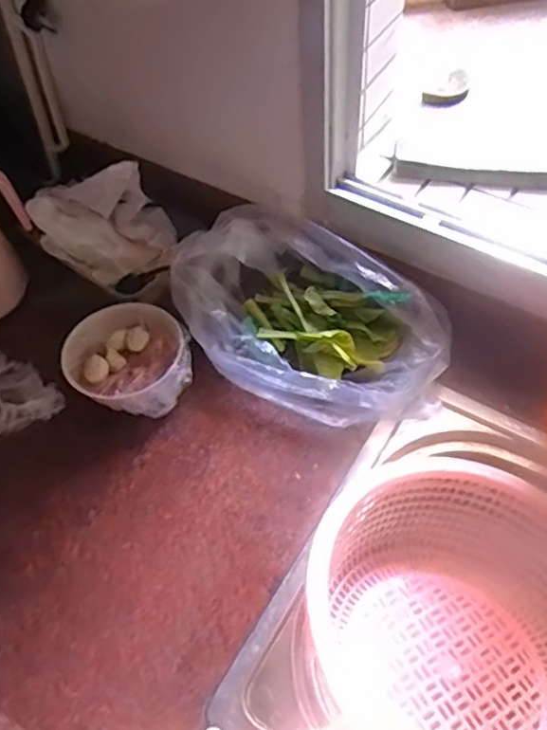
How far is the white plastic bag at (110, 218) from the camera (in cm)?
71.0
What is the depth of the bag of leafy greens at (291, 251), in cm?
67.2
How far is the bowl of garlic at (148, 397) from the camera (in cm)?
67.5
